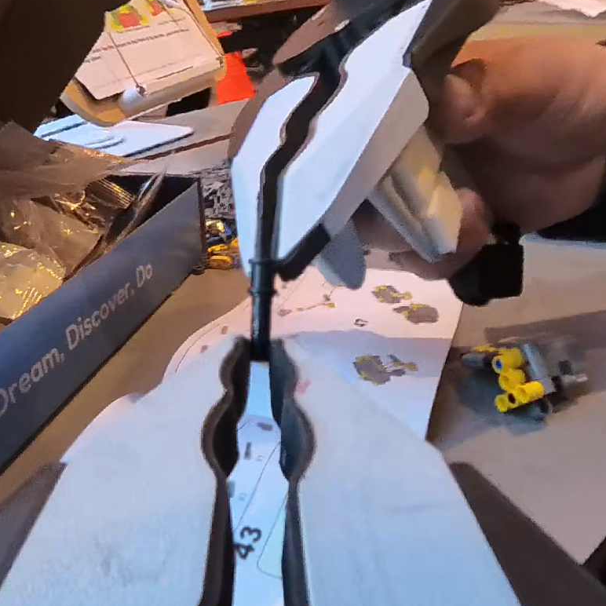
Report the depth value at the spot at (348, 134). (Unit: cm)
17.1
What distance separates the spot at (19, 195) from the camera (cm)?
33.8
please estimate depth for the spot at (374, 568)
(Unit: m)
0.075
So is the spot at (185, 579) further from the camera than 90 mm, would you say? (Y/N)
N
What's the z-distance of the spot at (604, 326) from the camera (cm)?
35.5
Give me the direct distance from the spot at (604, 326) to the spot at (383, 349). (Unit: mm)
127
